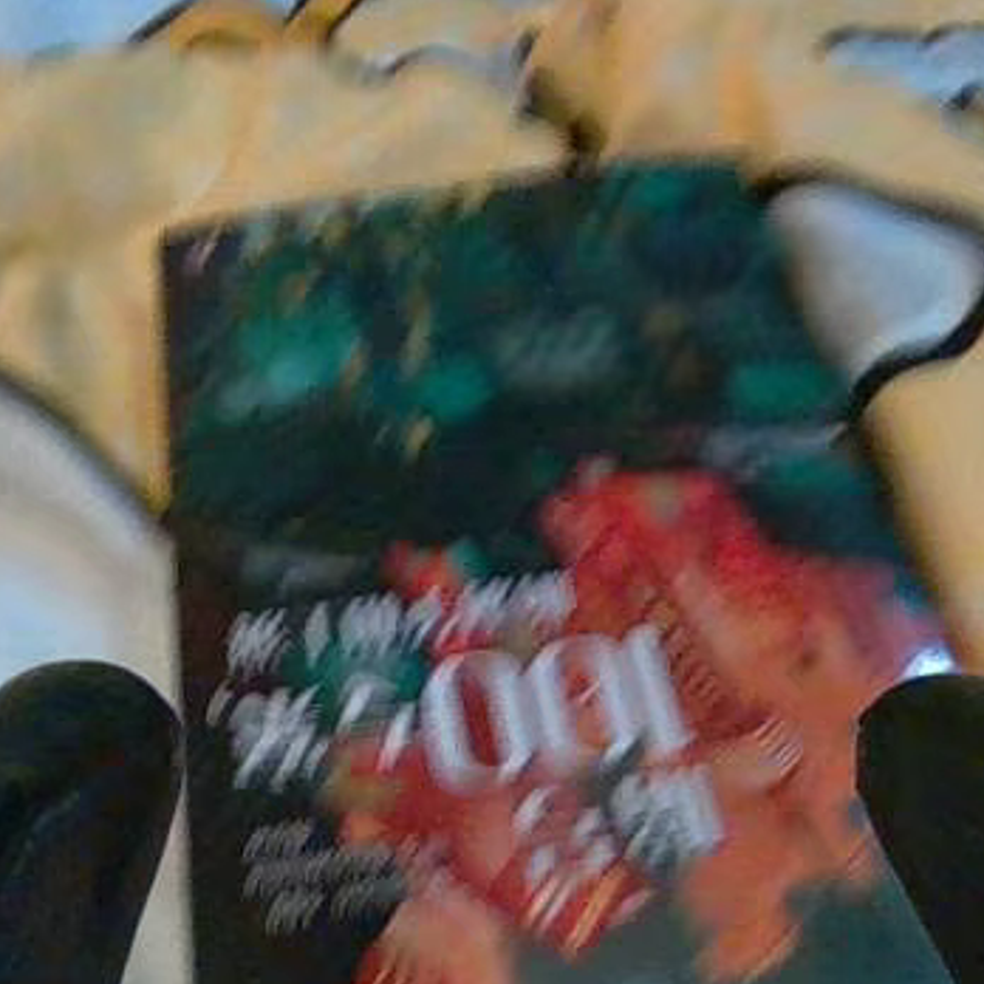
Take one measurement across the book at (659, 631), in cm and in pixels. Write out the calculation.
Real span ≈ 13.8 cm
Edge pixels: (186, 689), (930, 599)
Span in pixels = √((930 − 186)² + (689 − 599)²) = 749 px
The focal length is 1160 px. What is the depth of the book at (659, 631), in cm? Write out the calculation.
Distance = focal length × real span / span in pixels = 1160 × 13.8 / 749 = 21.4 cm
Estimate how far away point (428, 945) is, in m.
0.18
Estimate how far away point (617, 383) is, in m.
0.24
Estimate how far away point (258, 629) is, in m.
0.22
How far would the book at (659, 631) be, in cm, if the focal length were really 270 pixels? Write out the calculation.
Distance = focal length × real span / span in pixels = 270 × 13.8 / 749 = 5.0 cm
